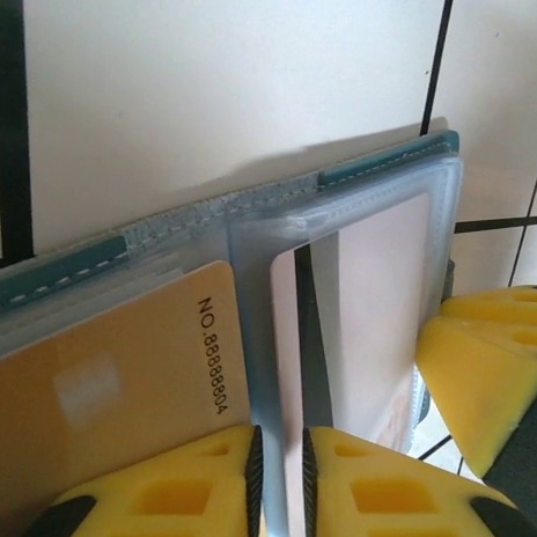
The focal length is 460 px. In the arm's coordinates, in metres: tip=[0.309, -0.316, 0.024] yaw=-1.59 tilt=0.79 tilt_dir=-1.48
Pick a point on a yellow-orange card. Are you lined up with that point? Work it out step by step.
Yellow-orange card: at (82, 405)
Going straight down, the gripper lands at: (276, 442)
Error right in the image ≈ -0.036 m
Error up in the image ≈ 0.026 m
Image right, in the arm's axes = (cos(yaw), sin(yaw)) = (cos(-1.59), sin(-1.59)) = (-0.019, -1.000)
Image up, in the arm's axes = (-sin(yaw), cos(yaw)) = (1.000, -0.019)
Move = error right × image right + error up × image up = -0.036 × (-0.019, -1.000) + 0.026 × (1.000, -0.019) = (0.027, 0.036) m
New position = tip + move = (0.309, -0.316) + (0.027, 0.036) = (0.336, -0.280) m
Length of the move = √(0.027² + 0.036²) = 0.045 m
Lined up (within 0.02 m)? 0.045 ≥ 0.02, so no
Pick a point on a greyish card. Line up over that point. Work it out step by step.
Greyish card: at (372, 301)
Going straight down, the gripper lands at: (276, 442)
Error right in the image ≈ 0.035 m
Error up in the image ≈ 0.021 m
Image right, in the arm's axes = (cos(yaw), sin(yaw)) = (cos(-1.59), sin(-1.59)) = (-0.019, -1.000)
Image up, in the arm's axes = (-sin(yaw), cos(yaw)) = (1.000, -0.019)
Move = error right × image right + error up × image up = 0.035 × (-0.019, -1.000) + 0.021 × (1.000, -0.019) = (0.020, -0.035) m
New position = tip + move = (0.309, -0.316) + (0.020, -0.035) = (0.329, -0.351) m
Length of the move = √(0.020² + (-0.035)²) = 0.040 m
Lined up before moving (within 0.02 m)? 0.040 ≥ 0.02, so no
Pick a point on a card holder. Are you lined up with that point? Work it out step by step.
Card holder: at (383, 162)
Going straight down, the gripper lands at: (276, 442)
Error right in the image ≈ 0.047 m
Error up in the image ≈ 0.052 m
Image right, in the arm's axes = (cos(yaw), sin(yaw)) = (cos(-1.59), sin(-1.59)) = (-0.019, -1.000)
Image up, in the arm's axes = (-sin(yaw), cos(yaw)) = (1.000, -0.019)
Move = error right × image right + error up × image up = 0.047 × (-0.019, -1.000) + 0.052 × (1.000, -0.019) = (0.051, -0.048) m
New position = tip + move = (0.309, -0.316) + (0.051, -0.048) = (0.360, -0.364) m
Length of the move = √(0.051² + (-0.048)²) = 0.070 m
Lined up (within 0.02 m)? 0.070 ≥ 0.02, so no
